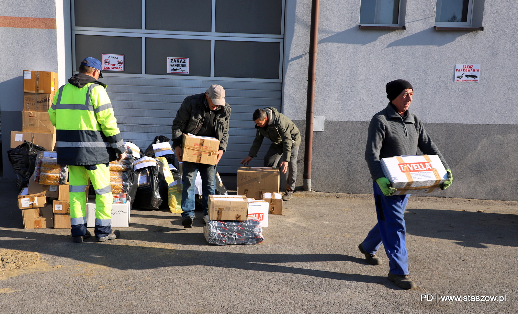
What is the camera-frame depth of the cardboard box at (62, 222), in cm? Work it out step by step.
Opposite edges: (53, 221), (70, 221)
True span parallel to the image plane ≈ 20.1 cm
Span in pixels = 70 − 53 = 17 px
Focal length ≈ 360 px
Distance from the camera = focal length × true span / span in pixels = 360 × 20.1 / 17 = 425.6 cm
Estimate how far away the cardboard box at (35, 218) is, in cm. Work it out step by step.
Opposite edges: (22, 216), (53, 216)
True span parallel to the image plane ≈ 36.8 cm
Span in pixels = 53 − 22 = 31 px
Distance from the camera = focal length × true span / span in pixels = 360 × 36.8 / 31 = 427.4 cm
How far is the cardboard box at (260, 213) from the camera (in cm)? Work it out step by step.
Opposite edges: (262, 199), (262, 227)
True span parallel to the image plane ≈ 35.4 cm
Span in pixels = 227 − 199 = 28 px
Distance from the camera = focal length × true span / span in pixels = 360 × 35.4 / 28 = 455.1 cm
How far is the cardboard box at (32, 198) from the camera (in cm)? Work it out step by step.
Opposite edges: (17, 198), (46, 198)
True span parallel to the image plane ≈ 33.7 cm
Span in pixels = 46 − 17 = 29 px
Distance from the camera = focal length × true span / span in pixels = 360 × 33.7 / 29 = 418.3 cm
